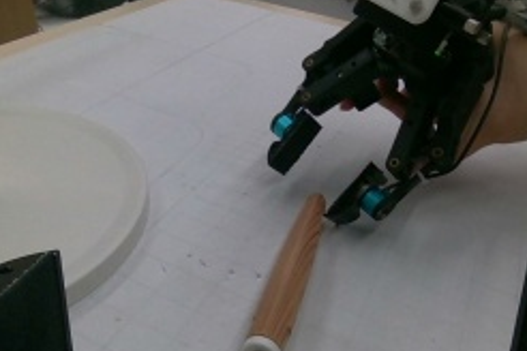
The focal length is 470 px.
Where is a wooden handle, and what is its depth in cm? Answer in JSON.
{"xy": [285, 283], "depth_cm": 21.9}
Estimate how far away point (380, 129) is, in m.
0.39
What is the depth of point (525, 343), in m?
0.09
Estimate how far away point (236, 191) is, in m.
0.30
